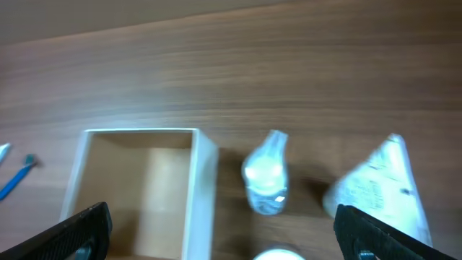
> Determine the axial distance between the fingertips and the tube at (379, 188).
[A] 14.0 cm
[B] 8.0 cm
[C] 43.1 cm
[D] 24.5 cm
B
> how much do we shift the wrist sideways to center the fingers on the bottle at (265, 173)
[A] right by 3.4 cm
[B] left by 3.4 cm
A
> Should you shift left or right to be lined up with the tube at (379, 188)?
[A] left
[B] right
B
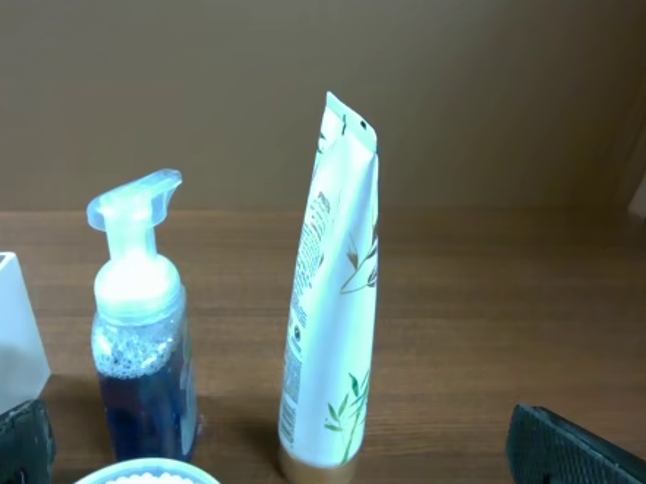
> Determine the axial distance between the fingertips and the pump bottle at (141, 342).
[A] 49.5 cm
[B] 24.1 cm
[C] 11.7 cm
[D] 101.6 cm
C
> how much do we shift the wrist sideways to center the fingers on the pump bottle at (141, 342)
[A] right by 7.4 cm
[B] left by 7.4 cm
B
